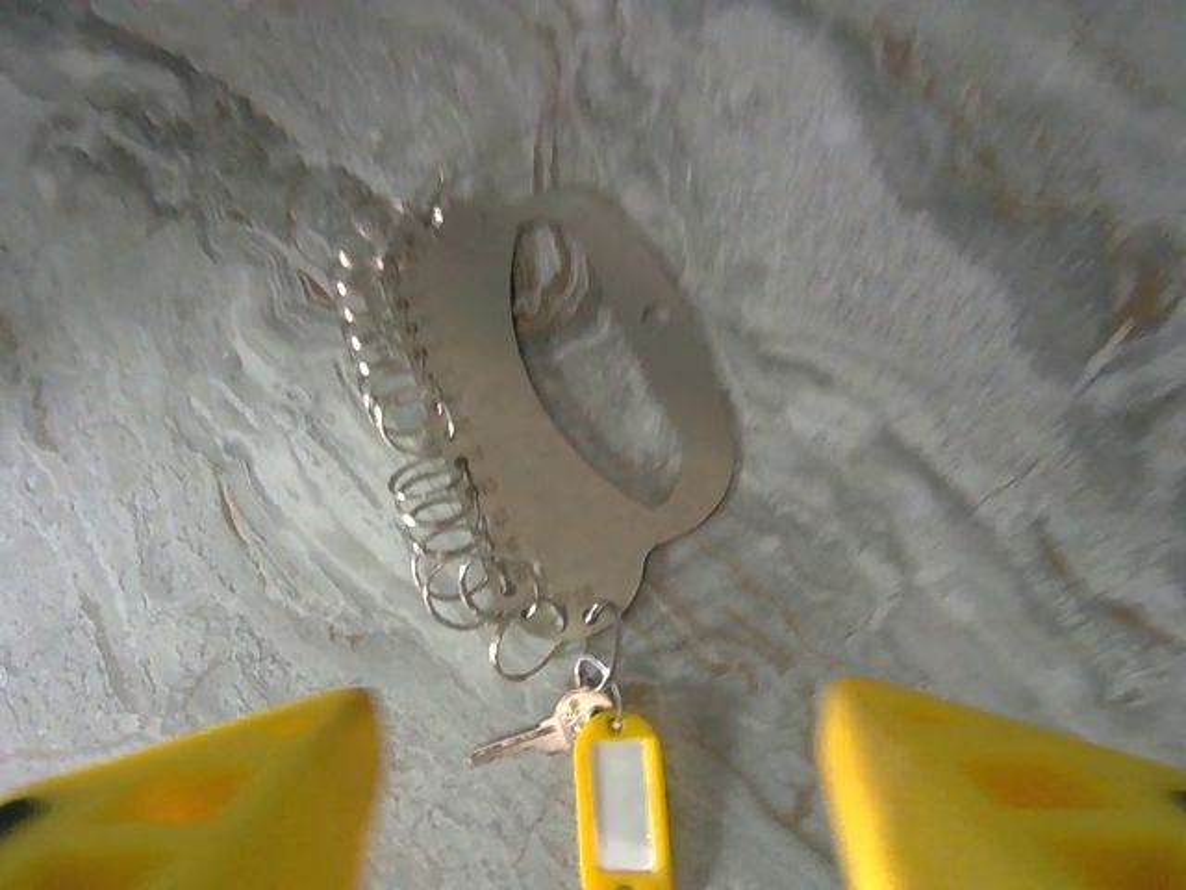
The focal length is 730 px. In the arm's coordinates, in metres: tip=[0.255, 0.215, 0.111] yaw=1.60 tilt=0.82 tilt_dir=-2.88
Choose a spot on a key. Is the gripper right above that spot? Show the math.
Key: pixel (523, 738)
Spot straight below the gripper: (697, 713)
Offset right in the picture: about -0.046 m
Offset up in the picture: about -0.005 m
Picture right, in the arm's axes = (cos(yaw), sin(yaw)) = (cos(1.60), sin(1.60)) = (-0.029, 1.000)
Picture up, in the arm's axes = (-sin(yaw), cos(yaw)) = (-1.000, -0.029)
Move = offset right * picture right + offset up * picture up = -0.046 * (-0.029, 1.000) + (-0.005) * (-1.000, -0.029) = (0.006, -0.046) m
New position = tip + move = (0.255, 0.215) + (0.006, -0.046) = (0.261, 0.169) m
Length of the move = sqrt(0.006^2 + (-0.046)^2) = 0.046 m
Lined up (within 0.02 m)? 0.046 >= 0.02, so no
